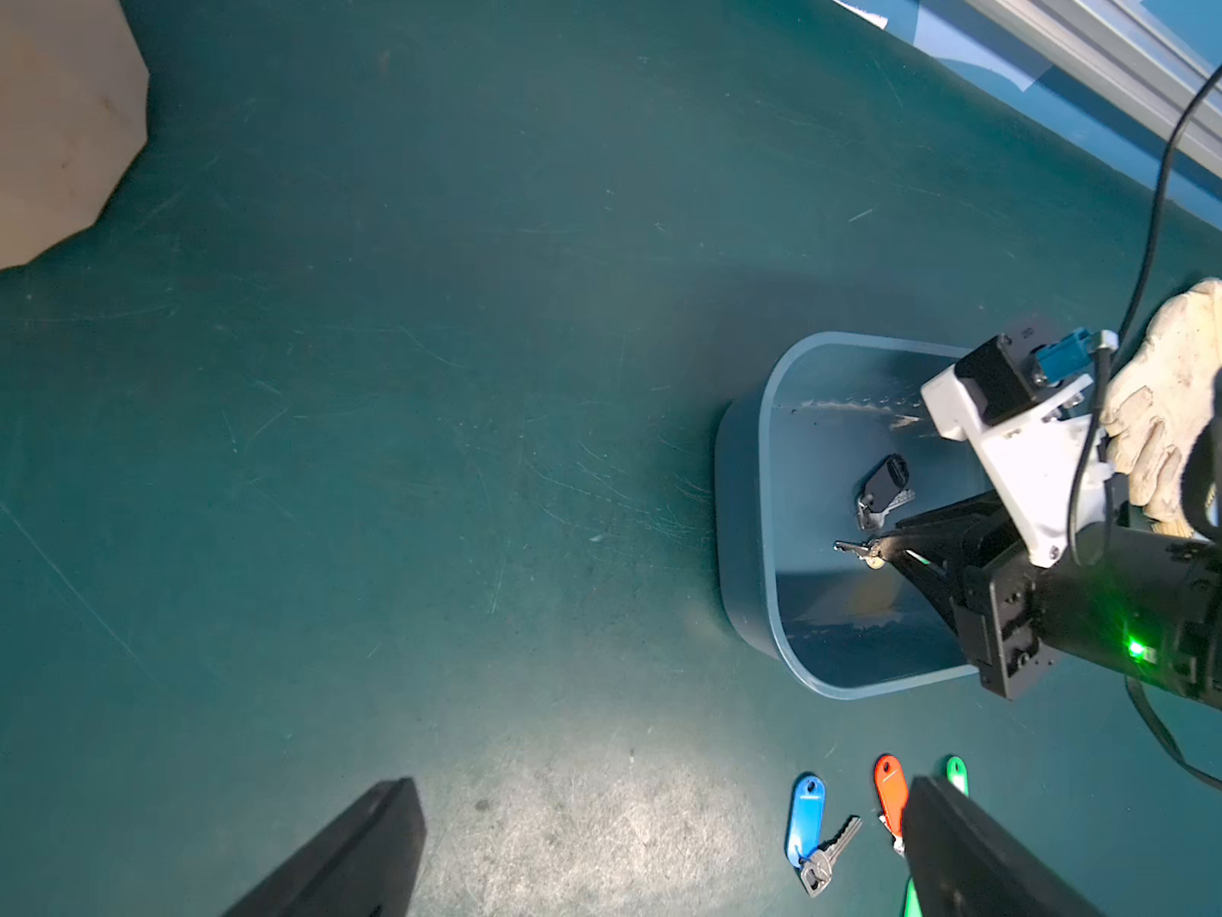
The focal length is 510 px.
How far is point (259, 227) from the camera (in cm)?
21.0
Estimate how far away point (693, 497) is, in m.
0.28
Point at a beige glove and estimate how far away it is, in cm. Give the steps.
Pixel: (1157, 403)
Edges: (1136, 505), (1207, 279)
Span in the image = √((1207 - 1136)² + (505 - 279)²) = 237 px
True span ≈ 22.9 cm
Depth = focal length · true span / span in the image = 510 · 22.9 / 237 = 49.3 cm
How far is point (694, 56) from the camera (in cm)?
29.8
